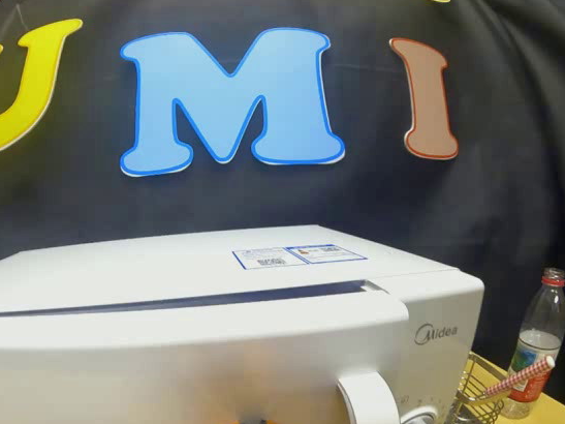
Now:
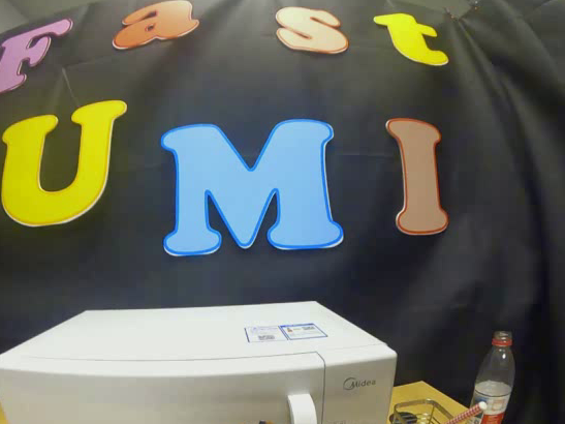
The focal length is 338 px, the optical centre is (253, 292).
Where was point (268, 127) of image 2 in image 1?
[251, 35]
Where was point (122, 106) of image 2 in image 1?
[77, 23]
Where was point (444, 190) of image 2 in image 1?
[454, 116]
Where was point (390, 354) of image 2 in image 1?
[477, 284]
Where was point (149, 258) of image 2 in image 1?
[103, 185]
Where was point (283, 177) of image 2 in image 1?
[271, 84]
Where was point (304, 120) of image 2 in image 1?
[295, 29]
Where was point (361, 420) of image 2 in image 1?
[428, 393]
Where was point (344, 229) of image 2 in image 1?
[346, 143]
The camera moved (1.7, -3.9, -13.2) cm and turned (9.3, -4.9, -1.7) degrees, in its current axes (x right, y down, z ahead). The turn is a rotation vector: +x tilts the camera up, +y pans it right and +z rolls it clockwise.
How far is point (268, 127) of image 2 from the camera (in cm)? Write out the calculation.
Match in image 1: (251, 35)
Lens distortion: too large to triangulate
Estimated depth ≈ 60.0 cm
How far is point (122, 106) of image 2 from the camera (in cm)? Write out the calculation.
Match in image 1: (77, 23)
Lens distortion: too large to triangulate
Estimated depth ≈ 57.7 cm
